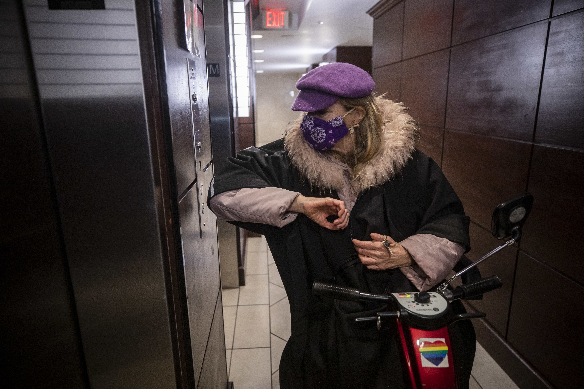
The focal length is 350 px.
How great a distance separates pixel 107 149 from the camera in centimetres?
87

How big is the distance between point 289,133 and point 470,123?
1.58m

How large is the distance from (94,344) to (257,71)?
14603mm

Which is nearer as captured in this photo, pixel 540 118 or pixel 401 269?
pixel 401 269

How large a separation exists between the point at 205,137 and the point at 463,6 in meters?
2.11

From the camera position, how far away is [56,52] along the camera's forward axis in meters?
0.82

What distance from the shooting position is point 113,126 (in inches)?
33.8

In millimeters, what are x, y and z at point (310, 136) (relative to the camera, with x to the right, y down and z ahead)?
(72, -228, 1377)

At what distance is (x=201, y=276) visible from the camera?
4.30ft

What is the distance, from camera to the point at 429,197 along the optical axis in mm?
1340

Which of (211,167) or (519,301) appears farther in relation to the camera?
(519,301)

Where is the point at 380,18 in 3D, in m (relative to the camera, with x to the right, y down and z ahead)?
(1.05, -2.09, 4.20)

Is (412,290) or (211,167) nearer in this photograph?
(412,290)

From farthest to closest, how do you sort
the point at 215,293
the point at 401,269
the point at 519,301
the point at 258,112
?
the point at 258,112 > the point at 519,301 > the point at 215,293 > the point at 401,269

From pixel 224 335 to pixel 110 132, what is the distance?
1557 mm

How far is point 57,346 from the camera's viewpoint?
0.97 metres

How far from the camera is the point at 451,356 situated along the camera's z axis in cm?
100

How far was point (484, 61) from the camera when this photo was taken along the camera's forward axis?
224 centimetres

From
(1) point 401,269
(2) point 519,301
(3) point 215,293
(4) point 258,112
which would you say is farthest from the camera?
(4) point 258,112

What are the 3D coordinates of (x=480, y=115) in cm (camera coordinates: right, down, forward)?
(122, -51, 230)

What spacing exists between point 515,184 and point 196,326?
1846 millimetres

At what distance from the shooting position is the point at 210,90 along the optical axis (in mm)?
2688

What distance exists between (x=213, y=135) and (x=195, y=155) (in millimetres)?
1598
